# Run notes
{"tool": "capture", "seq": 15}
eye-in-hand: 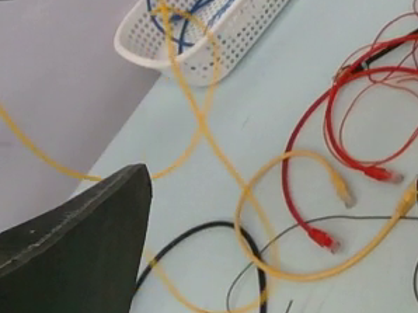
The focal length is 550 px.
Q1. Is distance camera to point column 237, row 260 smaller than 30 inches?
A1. Yes

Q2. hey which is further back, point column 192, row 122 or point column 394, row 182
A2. point column 192, row 122

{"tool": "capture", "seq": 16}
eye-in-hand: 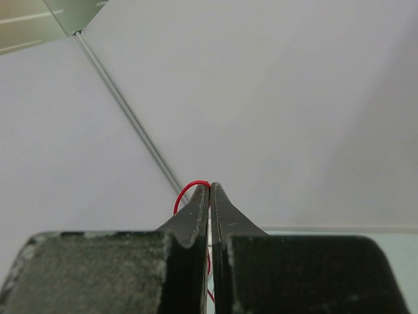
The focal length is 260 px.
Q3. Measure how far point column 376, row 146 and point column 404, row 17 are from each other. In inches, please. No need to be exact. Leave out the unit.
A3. 11

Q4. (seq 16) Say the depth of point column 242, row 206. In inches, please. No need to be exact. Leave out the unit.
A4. 39

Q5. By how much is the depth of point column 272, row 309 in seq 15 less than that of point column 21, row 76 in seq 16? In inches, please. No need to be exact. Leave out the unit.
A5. 8

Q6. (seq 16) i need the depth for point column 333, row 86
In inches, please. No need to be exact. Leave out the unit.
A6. 24

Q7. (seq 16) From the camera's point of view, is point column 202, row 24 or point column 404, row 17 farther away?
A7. point column 202, row 24

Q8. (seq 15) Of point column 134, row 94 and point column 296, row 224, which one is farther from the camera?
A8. point column 134, row 94

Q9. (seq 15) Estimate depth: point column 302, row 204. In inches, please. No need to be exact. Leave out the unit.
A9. 23

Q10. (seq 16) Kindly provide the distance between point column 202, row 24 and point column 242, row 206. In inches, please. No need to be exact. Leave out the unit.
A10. 26

